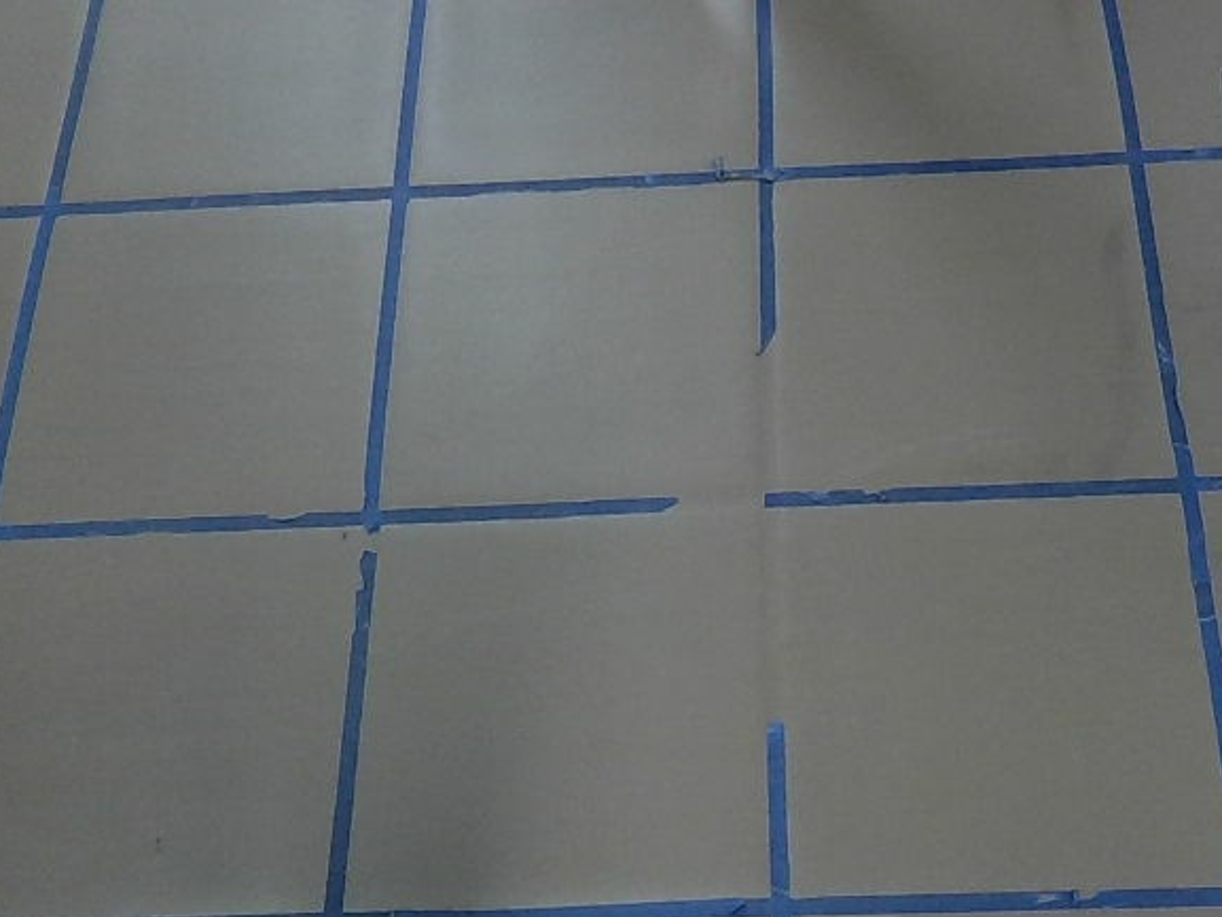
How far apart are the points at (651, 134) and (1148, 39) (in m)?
0.345
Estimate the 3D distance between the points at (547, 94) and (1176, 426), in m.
0.482
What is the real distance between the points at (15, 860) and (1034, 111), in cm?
77.4
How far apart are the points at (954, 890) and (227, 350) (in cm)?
56.3
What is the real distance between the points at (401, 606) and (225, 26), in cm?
48.1
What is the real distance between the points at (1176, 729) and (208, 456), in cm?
59.9
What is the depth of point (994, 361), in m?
0.913
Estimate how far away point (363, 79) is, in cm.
103.7
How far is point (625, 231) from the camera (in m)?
0.967
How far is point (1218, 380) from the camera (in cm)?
90.1
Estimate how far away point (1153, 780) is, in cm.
80.2
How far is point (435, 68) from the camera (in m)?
1.036
